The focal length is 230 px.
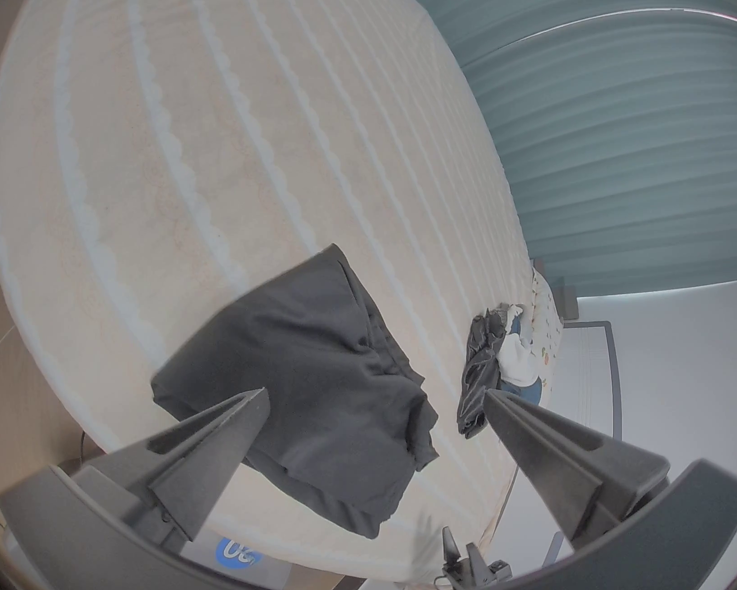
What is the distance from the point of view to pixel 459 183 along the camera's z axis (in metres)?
0.49

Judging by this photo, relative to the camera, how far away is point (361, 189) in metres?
0.26

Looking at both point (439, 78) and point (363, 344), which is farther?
point (439, 78)

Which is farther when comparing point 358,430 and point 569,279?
point 569,279

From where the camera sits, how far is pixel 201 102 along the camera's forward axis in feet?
0.45

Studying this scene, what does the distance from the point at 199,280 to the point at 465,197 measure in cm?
55.2

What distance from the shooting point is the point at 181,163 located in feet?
0.44

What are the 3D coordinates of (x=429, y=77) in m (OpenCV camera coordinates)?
(0.161, -0.581, 0.466)

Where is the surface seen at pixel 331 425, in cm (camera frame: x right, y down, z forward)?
(-3.4, 11.7, 19.6)

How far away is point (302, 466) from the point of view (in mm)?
168

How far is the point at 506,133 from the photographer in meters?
1.07

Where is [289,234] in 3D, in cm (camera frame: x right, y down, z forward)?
(-7.1, -5.3, 19.9)

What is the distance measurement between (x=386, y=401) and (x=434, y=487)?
0.27 meters

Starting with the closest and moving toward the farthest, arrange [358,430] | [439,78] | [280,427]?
1. [280,427]
2. [358,430]
3. [439,78]

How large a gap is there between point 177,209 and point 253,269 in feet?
0.24

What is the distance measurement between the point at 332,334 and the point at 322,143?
0.670 ft

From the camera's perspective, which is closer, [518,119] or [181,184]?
[181,184]

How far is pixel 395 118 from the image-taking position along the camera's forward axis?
1.085ft

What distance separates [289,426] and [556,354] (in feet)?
4.76

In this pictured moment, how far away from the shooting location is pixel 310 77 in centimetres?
21.5

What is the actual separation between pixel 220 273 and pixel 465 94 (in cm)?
111.1

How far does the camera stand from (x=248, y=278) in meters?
0.17

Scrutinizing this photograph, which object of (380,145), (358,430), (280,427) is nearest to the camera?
(280,427)
